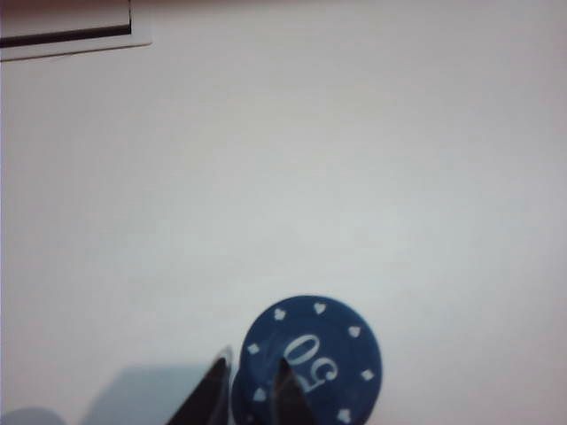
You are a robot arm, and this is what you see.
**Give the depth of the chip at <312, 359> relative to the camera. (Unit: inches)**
roughly 4.5 in

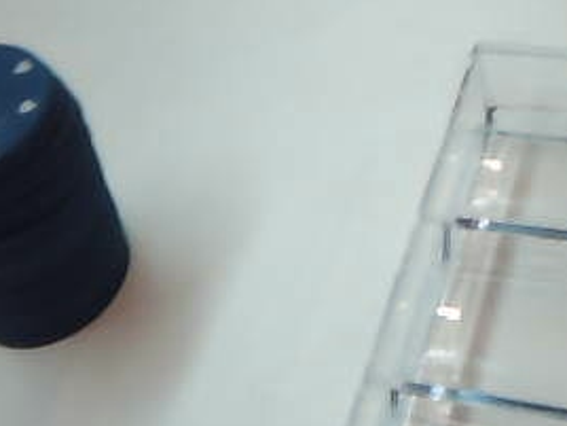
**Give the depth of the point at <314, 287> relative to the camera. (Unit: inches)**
roughly 8.6 in

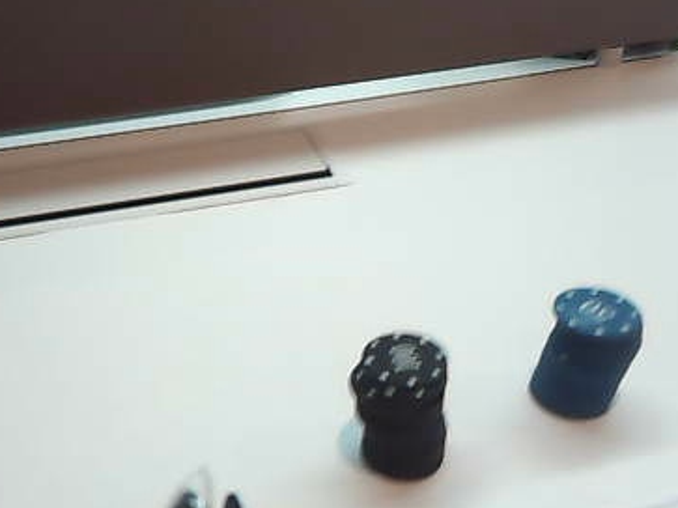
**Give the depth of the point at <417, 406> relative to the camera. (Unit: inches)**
roughly 14.4 in

